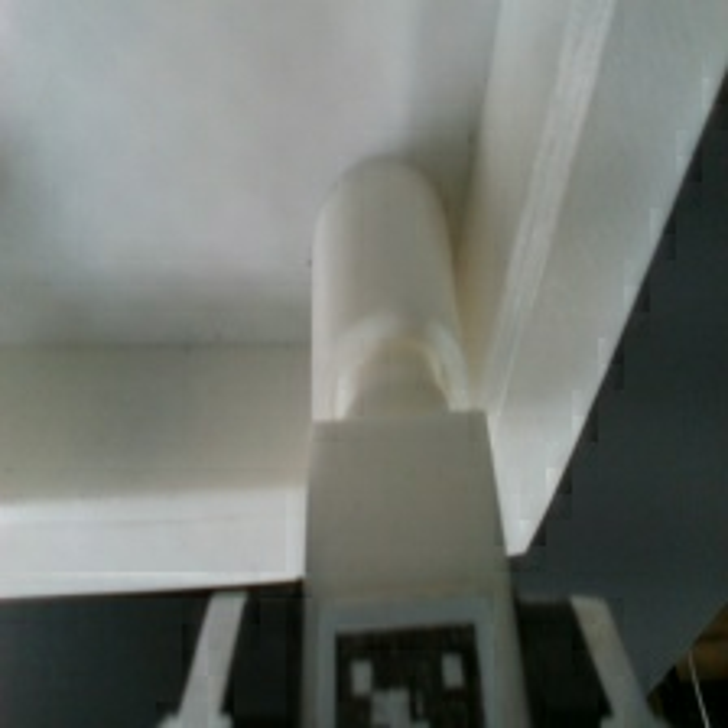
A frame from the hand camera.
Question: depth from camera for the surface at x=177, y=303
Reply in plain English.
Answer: Estimated at 0.12 meters.

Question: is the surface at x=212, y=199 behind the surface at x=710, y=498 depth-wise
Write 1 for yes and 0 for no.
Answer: 0

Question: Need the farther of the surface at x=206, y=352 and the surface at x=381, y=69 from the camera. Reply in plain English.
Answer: The more distant is the surface at x=206, y=352.

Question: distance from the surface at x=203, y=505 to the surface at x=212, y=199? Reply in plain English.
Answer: Just about 0.04 meters.

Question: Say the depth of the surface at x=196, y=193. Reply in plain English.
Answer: The surface at x=196, y=193 sits about 0.11 meters away.

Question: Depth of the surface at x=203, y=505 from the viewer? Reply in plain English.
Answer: Looks like 0.12 meters.

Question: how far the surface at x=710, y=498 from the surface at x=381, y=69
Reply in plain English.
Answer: The distance is about 0.18 meters.

